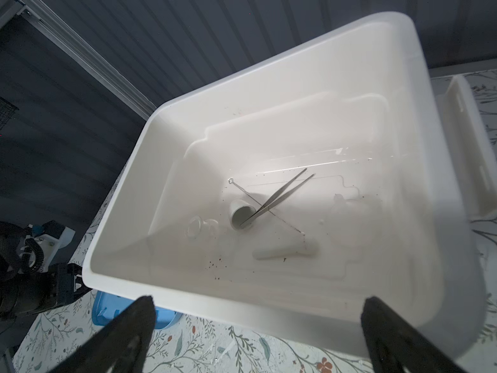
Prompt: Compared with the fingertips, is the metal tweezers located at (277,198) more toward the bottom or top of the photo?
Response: Top

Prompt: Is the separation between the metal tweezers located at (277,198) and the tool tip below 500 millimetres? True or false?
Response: True

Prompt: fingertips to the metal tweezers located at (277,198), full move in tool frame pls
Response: Right: 35 millimetres, down: 91 millimetres, forward: 249 millimetres

